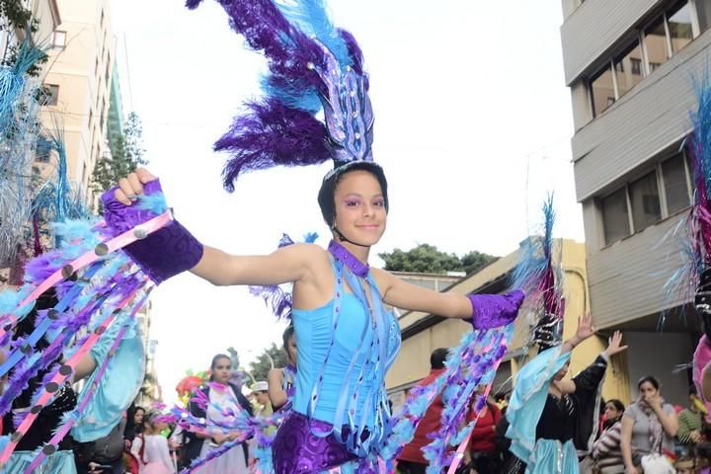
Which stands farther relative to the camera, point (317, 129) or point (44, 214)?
point (44, 214)

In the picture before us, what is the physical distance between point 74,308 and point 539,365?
3012 mm

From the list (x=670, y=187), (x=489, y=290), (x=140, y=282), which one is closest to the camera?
(x=140, y=282)

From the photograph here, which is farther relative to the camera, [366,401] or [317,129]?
[317,129]

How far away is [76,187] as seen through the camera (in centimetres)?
450

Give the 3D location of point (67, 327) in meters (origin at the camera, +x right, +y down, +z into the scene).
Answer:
(-0.81, 0.25, 2.01)

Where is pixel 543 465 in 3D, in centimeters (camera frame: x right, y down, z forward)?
(121, 147, 461)

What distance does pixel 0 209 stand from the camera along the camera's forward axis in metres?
3.78

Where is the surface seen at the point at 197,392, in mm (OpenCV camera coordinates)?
(-1046, 1033, 4762)

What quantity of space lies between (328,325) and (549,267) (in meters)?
2.41

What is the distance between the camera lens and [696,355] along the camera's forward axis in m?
3.57

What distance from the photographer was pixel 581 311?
42.7ft

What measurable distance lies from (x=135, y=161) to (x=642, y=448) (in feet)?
44.0

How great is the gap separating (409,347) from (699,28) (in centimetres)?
1276

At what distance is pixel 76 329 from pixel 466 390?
1.70 m

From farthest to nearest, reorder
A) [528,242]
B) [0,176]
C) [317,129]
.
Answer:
1. [528,242]
2. [0,176]
3. [317,129]

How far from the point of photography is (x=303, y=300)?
2494 mm

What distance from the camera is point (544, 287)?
4.43 metres

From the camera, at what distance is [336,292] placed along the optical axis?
2.48 meters

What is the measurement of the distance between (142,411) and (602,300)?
808 cm

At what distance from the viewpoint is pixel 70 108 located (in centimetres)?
2838

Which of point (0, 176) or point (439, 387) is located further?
point (0, 176)

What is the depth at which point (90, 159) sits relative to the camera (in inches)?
1195
